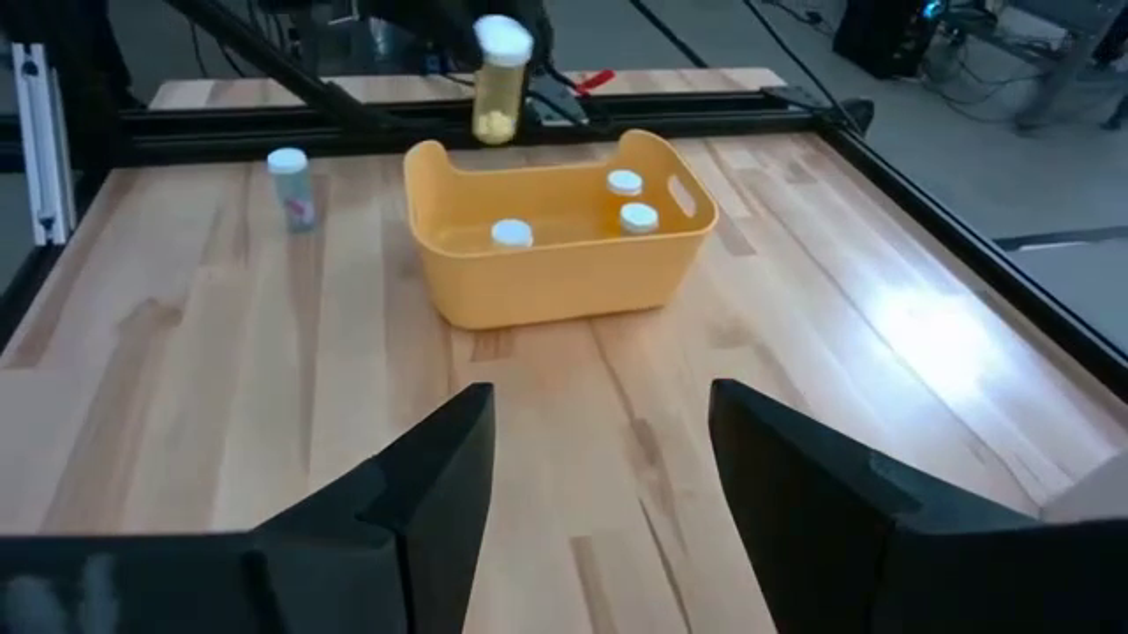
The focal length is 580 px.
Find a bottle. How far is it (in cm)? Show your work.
Location: (503, 36)
Endpoints: (477, 78), (523, 79)
Apparent span = √((523 − 477)² + (79 − 78)²) = 46 px
Physical span ≈ 2.2 cm
Distance from the camera = focal length × physical span / apparent span = 580 × 2.2 / 46 = 27.7 cm
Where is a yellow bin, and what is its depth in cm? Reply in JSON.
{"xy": [589, 272], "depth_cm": 36.6}
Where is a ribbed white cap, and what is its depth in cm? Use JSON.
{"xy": [288, 161], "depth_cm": 42.8}
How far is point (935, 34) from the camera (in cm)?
299.3
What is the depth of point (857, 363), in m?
0.400
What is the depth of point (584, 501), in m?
0.310
